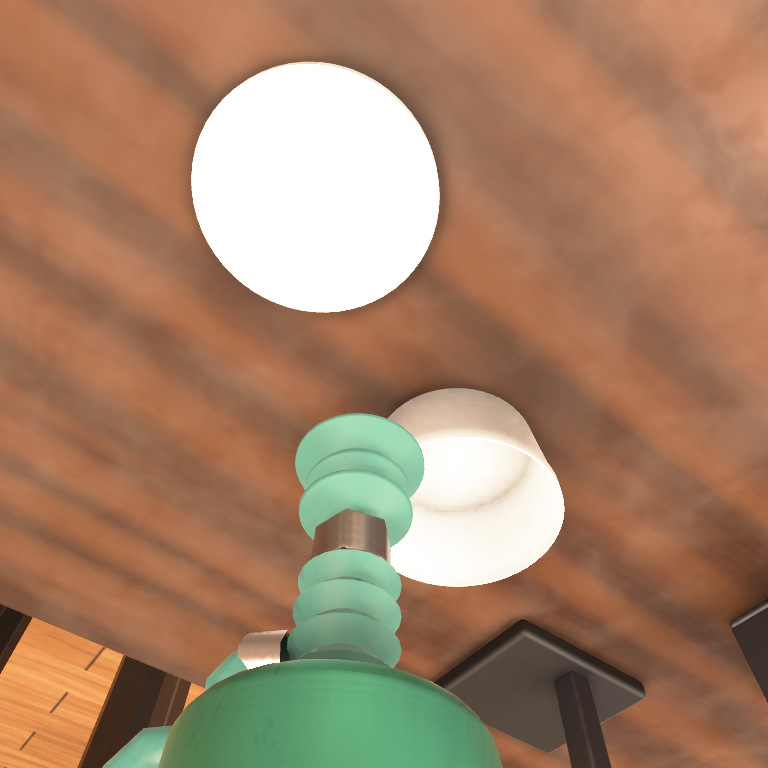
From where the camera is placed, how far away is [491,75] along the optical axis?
273mm

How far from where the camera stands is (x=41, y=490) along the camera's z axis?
1.347 feet

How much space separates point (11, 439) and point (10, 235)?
0.135 m

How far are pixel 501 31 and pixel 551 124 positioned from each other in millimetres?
44

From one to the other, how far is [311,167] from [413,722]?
0.263 m

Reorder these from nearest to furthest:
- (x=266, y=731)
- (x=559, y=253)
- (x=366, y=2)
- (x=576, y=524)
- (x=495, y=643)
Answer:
(x=266, y=731) < (x=366, y=2) < (x=559, y=253) < (x=576, y=524) < (x=495, y=643)

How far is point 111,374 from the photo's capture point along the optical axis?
0.361 meters

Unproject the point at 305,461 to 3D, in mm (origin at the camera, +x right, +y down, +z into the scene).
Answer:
(-15, 15, 121)

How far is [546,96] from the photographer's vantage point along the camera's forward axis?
277mm

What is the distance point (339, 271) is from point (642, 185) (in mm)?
147

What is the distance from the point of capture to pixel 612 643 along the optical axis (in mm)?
479

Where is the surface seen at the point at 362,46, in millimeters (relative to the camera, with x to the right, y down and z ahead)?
(-9, -141, 268)

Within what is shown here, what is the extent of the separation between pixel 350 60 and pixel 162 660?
455mm

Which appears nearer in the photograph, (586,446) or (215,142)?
(215,142)

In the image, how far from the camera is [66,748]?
2.089 meters

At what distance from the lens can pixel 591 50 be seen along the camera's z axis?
0.267m

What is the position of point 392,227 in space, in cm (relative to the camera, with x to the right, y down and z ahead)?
(0.4, -7.4, 30.3)

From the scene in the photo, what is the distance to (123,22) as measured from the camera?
26.6 centimetres

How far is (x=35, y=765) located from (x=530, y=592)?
2413 mm

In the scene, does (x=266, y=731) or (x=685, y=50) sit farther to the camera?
(x=685, y=50)

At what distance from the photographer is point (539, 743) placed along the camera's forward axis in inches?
20.84

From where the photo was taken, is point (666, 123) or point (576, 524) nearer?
point (666, 123)

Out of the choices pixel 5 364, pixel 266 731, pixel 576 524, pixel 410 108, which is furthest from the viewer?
pixel 576 524
